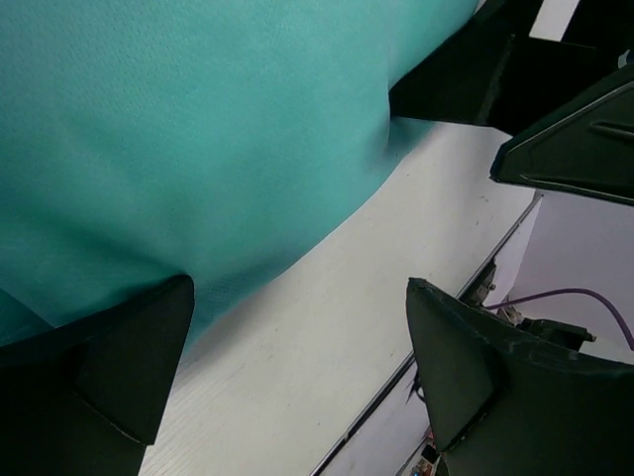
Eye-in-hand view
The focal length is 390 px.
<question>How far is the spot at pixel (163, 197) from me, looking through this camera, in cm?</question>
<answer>Its depth is about 12.8 cm.</answer>
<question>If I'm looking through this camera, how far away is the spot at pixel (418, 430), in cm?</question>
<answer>About 67.7 cm.</answer>
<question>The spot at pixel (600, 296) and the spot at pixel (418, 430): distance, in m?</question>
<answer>Around 0.395 m, point to point.</answer>
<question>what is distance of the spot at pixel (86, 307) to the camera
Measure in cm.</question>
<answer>It's 11.7 cm away.</answer>
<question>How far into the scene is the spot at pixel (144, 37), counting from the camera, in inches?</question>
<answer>That's 4.1 in.</answer>
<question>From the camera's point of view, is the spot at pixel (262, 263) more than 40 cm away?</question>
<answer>No</answer>
